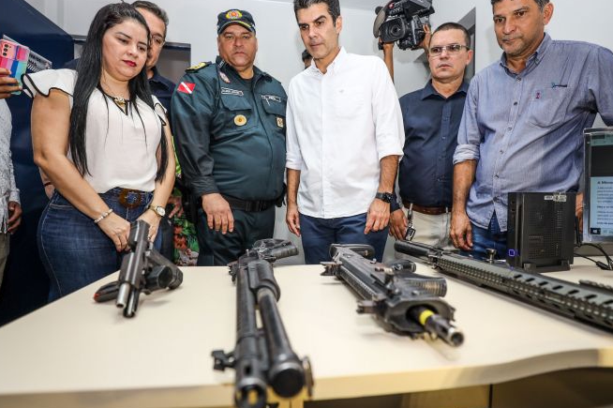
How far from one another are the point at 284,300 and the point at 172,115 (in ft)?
5.05

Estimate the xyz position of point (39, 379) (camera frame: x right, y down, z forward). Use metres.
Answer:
(-0.41, 0.27, 0.58)

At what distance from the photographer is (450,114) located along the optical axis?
2.43 m

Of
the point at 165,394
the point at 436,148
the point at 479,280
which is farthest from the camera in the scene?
the point at 436,148

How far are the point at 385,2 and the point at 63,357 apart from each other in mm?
4449

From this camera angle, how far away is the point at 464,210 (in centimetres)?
195

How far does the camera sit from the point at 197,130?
2.08 meters

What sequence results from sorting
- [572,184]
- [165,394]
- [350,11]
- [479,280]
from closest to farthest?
[165,394] → [479,280] → [572,184] → [350,11]

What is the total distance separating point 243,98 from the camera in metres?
2.19

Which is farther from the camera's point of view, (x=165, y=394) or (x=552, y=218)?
(x=552, y=218)

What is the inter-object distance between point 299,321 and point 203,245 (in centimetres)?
142

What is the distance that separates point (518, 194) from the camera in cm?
133

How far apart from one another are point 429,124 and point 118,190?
1910 millimetres

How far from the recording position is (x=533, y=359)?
635mm

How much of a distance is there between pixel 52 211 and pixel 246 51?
135 cm

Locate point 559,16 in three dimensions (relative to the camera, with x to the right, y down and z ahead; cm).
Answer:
(155, -115, 224)

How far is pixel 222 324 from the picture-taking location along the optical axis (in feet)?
2.67

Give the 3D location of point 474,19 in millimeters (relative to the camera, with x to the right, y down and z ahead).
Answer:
(1462, -1600, 3197)

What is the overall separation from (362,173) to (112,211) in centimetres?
119

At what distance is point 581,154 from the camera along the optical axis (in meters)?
1.70

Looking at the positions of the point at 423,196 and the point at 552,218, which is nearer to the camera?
the point at 552,218

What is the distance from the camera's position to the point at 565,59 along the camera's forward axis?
1.70m

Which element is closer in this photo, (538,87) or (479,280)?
(479,280)
